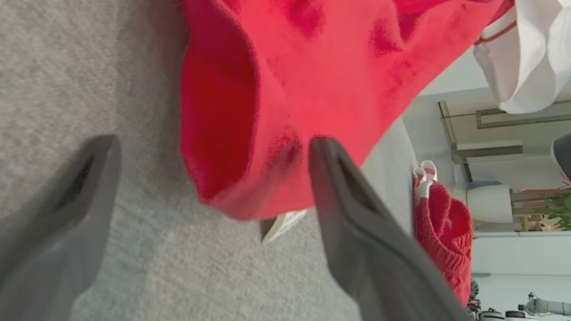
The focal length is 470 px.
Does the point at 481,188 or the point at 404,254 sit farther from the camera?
point at 481,188
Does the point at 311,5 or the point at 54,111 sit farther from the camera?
point at 311,5
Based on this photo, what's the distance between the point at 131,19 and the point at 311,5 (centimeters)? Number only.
5
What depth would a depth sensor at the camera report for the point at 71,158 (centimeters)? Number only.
8
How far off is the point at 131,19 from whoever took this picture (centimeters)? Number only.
10
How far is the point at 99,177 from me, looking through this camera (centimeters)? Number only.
8
